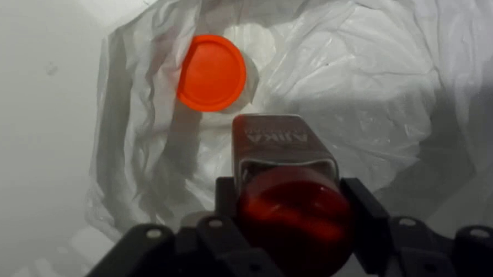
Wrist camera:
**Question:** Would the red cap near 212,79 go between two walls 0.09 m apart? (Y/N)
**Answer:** Y

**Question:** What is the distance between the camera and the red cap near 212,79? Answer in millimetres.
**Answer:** 267

